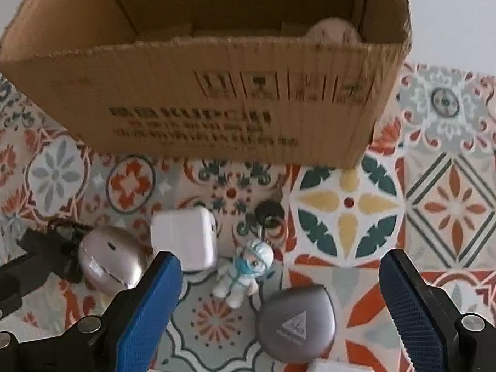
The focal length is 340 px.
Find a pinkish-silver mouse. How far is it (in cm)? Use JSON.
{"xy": [110, 262], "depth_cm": 22.0}
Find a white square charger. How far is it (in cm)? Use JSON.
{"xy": [187, 237], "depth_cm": 22.5}
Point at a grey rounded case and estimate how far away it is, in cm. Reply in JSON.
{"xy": [297, 325], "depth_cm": 20.1}
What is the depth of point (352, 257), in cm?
24.1
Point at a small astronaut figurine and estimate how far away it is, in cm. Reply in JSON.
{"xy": [244, 270], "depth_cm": 21.9}
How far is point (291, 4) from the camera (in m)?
0.278
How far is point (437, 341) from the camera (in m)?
0.067
